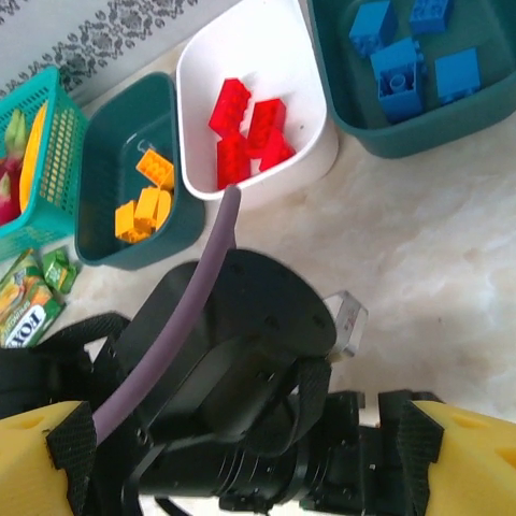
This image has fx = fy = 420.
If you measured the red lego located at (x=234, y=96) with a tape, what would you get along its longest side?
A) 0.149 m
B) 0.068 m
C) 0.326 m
B
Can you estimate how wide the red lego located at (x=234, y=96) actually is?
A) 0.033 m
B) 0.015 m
A
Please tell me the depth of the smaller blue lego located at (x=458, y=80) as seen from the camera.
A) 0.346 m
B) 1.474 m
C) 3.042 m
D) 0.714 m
A
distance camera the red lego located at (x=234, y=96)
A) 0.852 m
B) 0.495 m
B
